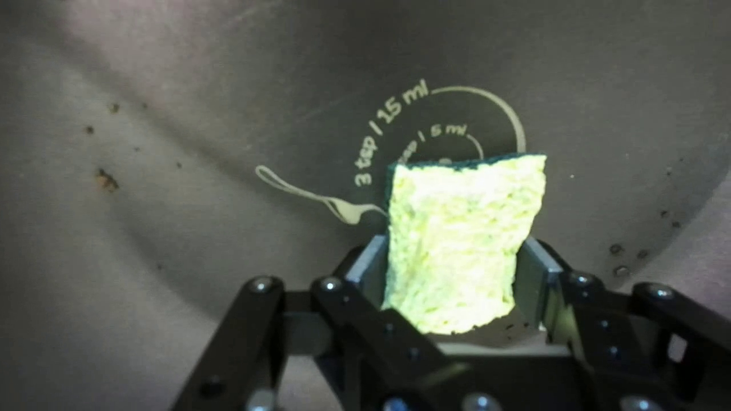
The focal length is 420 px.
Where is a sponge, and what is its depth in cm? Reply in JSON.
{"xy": [463, 204], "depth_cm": 13.5}
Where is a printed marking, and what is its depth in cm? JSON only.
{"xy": [455, 89], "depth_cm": 13.2}
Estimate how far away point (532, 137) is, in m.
0.144
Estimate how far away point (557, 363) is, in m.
0.094
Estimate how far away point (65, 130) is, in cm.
12.9
